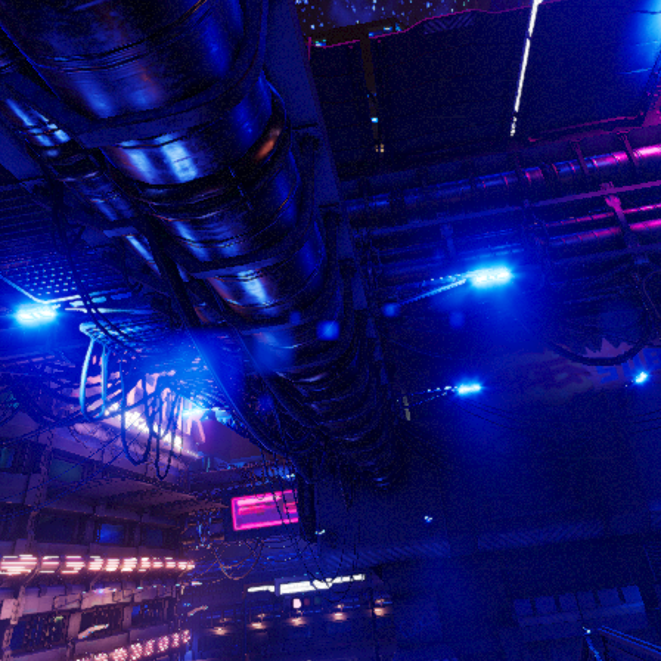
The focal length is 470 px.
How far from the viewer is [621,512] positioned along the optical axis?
66.8ft

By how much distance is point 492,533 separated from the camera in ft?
71.2

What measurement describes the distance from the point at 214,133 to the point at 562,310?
88.5 feet

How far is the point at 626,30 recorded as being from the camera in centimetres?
1199

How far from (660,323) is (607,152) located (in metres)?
12.4

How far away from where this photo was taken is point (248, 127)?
4.36 metres

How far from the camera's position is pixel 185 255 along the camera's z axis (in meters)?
5.61

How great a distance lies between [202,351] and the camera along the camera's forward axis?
651cm

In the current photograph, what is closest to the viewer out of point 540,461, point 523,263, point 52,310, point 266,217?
point 266,217

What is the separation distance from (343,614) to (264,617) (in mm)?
9976

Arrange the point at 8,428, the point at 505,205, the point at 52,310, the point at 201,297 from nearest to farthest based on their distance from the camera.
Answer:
the point at 201,297 < the point at 52,310 < the point at 505,205 < the point at 8,428

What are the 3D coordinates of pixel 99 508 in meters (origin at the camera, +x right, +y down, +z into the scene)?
(-13.55, 10.49, 29.43)

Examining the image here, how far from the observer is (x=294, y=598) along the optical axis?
2601 cm

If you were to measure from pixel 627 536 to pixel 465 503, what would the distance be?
7.55 m

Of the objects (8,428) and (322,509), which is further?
(8,428)

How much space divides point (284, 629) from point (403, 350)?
161 feet

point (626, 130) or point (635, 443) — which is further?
point (635, 443)

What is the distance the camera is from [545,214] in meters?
15.0

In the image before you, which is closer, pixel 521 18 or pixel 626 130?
pixel 521 18

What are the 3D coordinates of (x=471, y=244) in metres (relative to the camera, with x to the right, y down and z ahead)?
(4.62, -2.82, 14.95)

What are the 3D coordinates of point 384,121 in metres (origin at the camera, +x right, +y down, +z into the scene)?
(1.70, -6.44, 14.25)

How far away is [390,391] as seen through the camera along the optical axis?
609 inches

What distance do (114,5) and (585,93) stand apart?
14.9m
